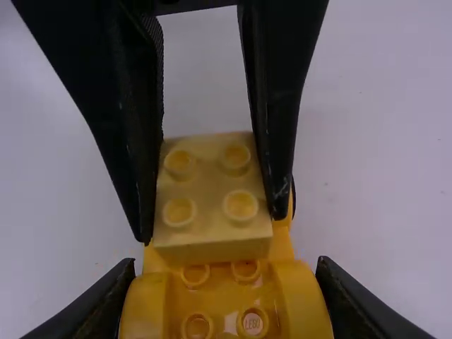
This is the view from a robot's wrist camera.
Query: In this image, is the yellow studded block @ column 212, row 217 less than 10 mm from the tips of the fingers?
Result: no
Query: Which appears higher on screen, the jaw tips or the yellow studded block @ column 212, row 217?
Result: the yellow studded block @ column 212, row 217
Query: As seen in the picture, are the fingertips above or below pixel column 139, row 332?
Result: above
